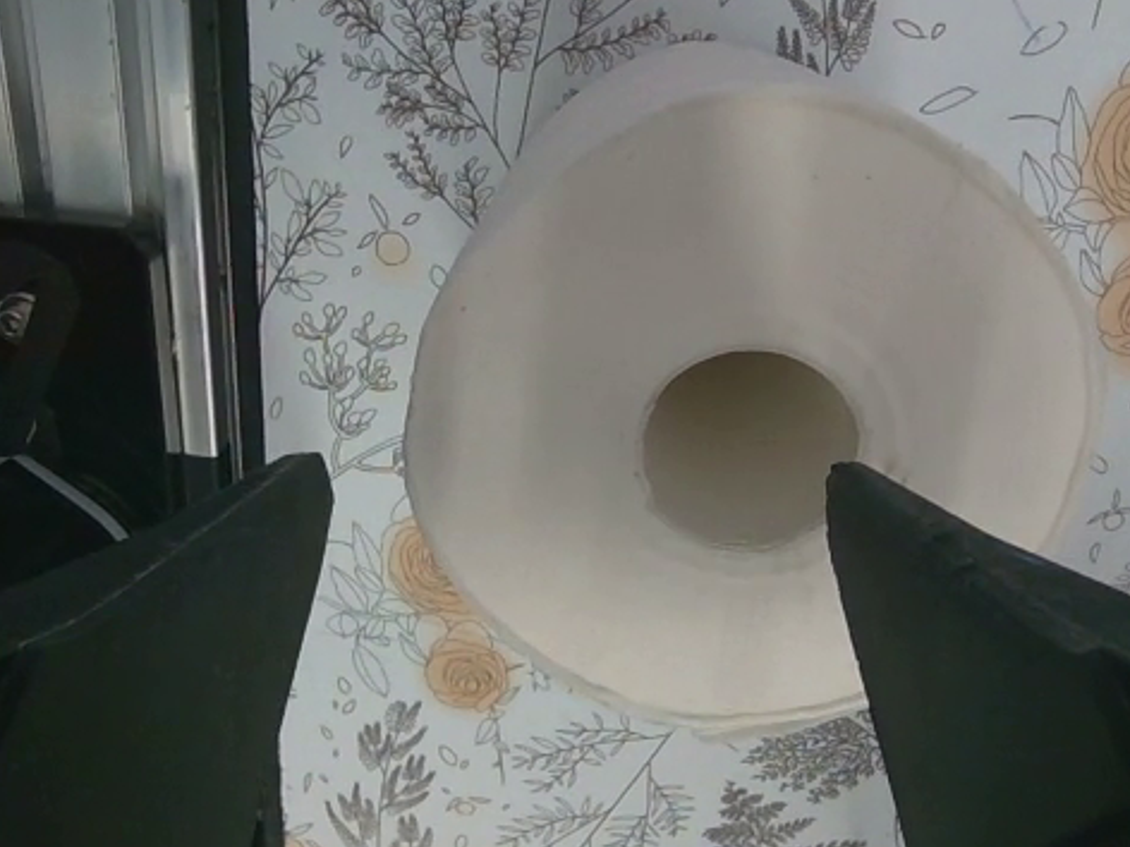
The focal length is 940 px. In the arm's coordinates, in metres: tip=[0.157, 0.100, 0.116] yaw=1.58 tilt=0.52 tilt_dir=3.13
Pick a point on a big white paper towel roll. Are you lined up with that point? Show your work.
Big white paper towel roll: pixel (736, 278)
Where the gripper would land: (573, 478)
Gap right in the image ~ 0.024 m
Gap up in the image ~ 0.033 m
Image right, in the arm's axes = (cos(yaw), sin(yaw)) = (cos(1.58), sin(1.58)) = (-0.009, 1.000)
Image up, in the arm's axes = (-sin(yaw), cos(yaw)) = (-1.000, -0.009)
Move = gap right * image right + gap up * image up = 0.024 * (-0.009, 1.000) + 0.033 * (-1.000, -0.009) = (-0.033, 0.024) m
Goal = tip + move = (0.157, 0.100) + (-0.033, 0.024) = (0.124, 0.124) m
Distance to move = sqrt((-0.033)**2 + 0.024**2) = 0.041 m
Lined up (within 0.02 m)? 0.041 >= 0.02, so no
